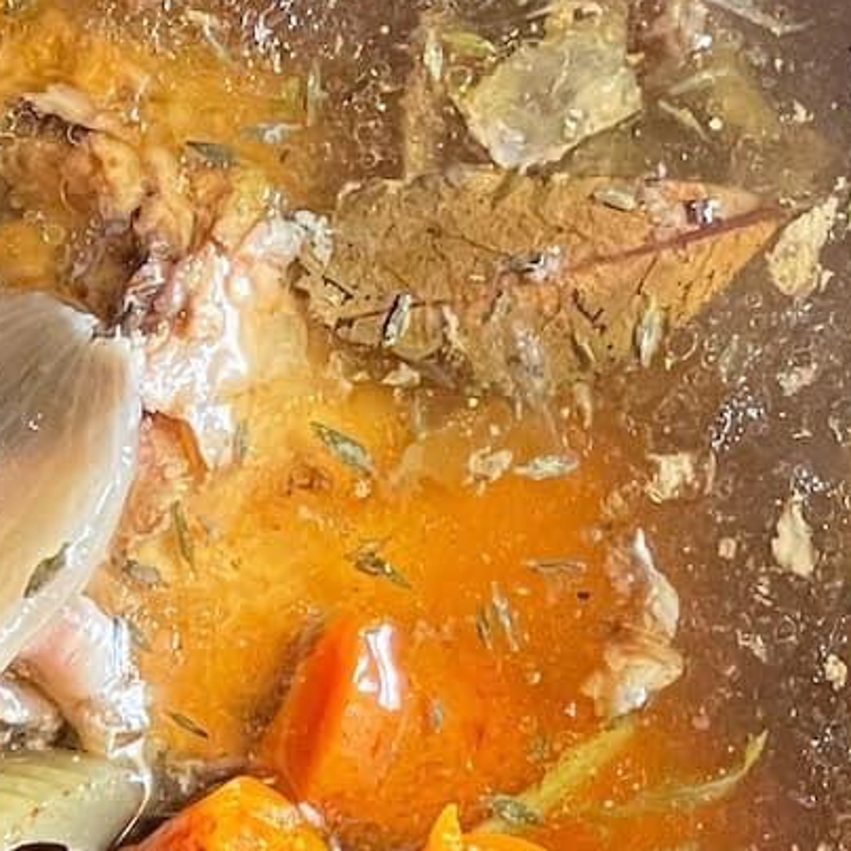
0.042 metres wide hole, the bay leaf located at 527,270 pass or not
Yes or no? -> yes
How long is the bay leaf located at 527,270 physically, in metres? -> 0.044
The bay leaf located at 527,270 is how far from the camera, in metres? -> 0.332
